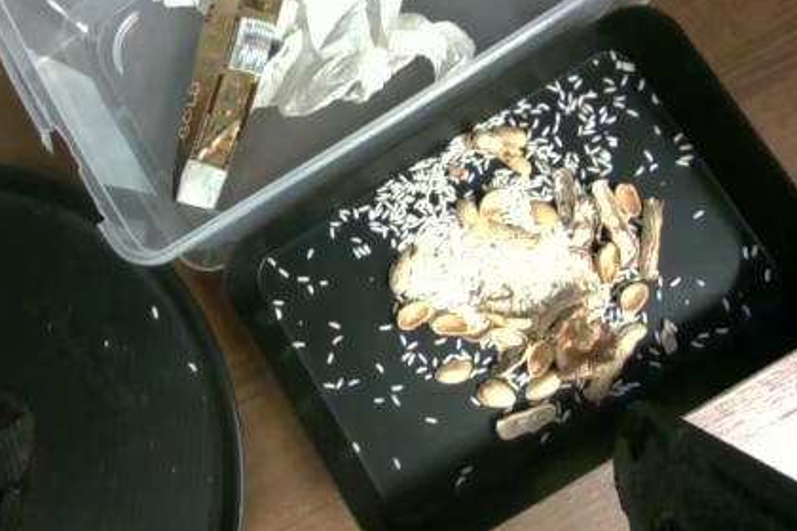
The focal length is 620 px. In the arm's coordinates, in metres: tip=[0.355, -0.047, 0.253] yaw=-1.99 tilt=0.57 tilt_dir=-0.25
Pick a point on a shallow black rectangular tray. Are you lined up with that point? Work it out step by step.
Shallow black rectangular tray: pixel (758, 291)
Spot straight below the gripper: (373, 326)
Error right in the image ≈ 0.207 m
Error up in the image ≈ 0.020 m
Image right, in the arm's axes = (cos(yaw), sin(yaw)) = (cos(-1.99), sin(-1.99)) = (-0.407, -0.913)
Image up, in the arm's axes = (-sin(yaw), cos(yaw)) = (0.913, -0.407)
Move = error right · image right + error up · image up = 0.207 · (-0.407, -0.913) + 0.020 · (0.913, -0.407) = (-0.066, -0.197) m
Target = tip + move = (0.355, -0.047) + (-0.066, -0.197) = (0.289, -0.244) m
Length of the move = √((-0.066)² + (-0.197)²) = 0.208 m
Lined up (within 0.02 m)? 0.208 ≥ 0.02, so no
